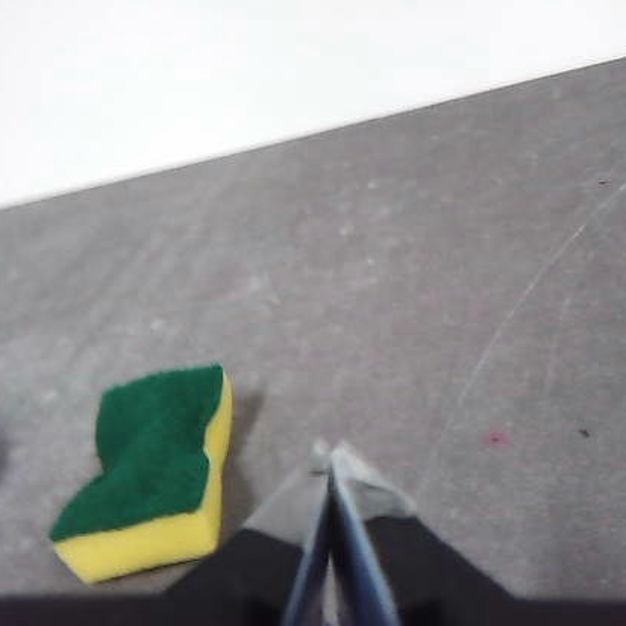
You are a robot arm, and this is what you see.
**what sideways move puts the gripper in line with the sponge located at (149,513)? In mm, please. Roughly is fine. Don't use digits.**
seventy-two millimetres left

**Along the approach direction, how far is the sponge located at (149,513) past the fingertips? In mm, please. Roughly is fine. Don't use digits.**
one hundred thirteen millimetres

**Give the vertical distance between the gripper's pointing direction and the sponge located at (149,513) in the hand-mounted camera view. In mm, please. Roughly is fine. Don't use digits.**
ninety-three millimetres down

